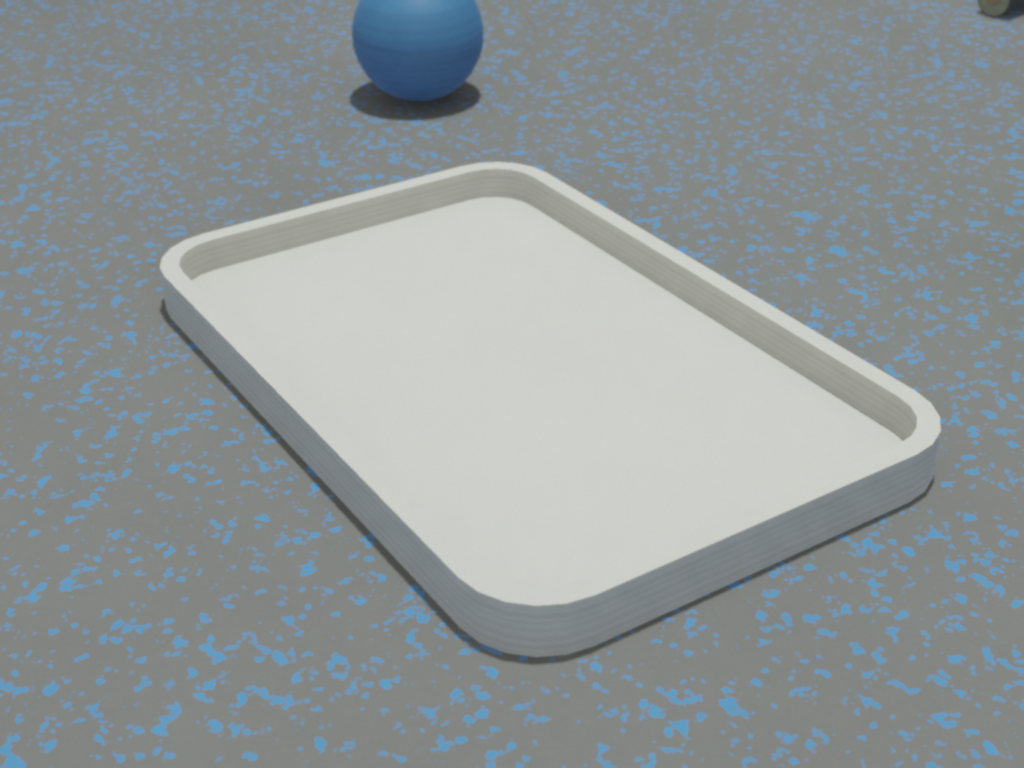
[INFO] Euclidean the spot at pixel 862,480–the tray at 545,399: 0.07 m.
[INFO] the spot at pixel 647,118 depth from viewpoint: 0.47 m.
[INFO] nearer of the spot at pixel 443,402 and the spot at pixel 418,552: The spot at pixel 418,552.
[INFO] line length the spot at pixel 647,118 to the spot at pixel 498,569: 0.24 m.
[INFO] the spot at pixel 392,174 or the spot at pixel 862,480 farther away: The spot at pixel 392,174.
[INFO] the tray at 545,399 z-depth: 0.32 m.
